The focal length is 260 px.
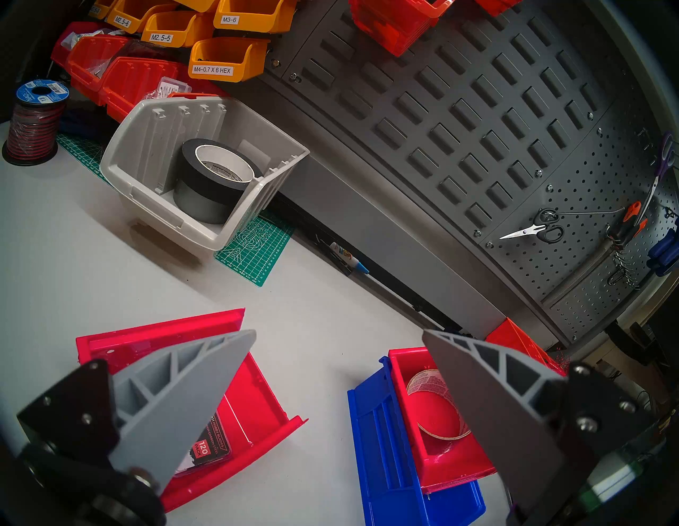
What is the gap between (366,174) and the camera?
44.5cm

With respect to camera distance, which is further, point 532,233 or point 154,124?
point 532,233

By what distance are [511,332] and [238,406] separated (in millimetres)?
532

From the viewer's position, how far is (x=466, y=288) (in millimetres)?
499

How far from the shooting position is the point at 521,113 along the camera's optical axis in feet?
1.196

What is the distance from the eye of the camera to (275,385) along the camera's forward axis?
0.877ft

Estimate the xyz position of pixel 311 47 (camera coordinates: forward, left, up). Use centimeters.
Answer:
(35.0, 4.1, 33.1)

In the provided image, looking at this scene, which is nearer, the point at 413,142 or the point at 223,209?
the point at 223,209

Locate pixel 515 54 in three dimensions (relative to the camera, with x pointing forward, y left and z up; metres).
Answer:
(0.320, -0.276, 0.328)

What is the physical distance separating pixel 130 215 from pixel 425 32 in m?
0.485

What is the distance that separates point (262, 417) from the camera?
0.222 metres

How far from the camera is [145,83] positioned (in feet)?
0.955

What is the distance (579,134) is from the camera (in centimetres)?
36.3

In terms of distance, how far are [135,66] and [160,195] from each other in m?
0.178

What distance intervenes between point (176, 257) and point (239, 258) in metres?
0.090

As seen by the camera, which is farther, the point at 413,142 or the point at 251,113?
the point at 413,142

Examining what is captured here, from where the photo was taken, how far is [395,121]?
0.394 m
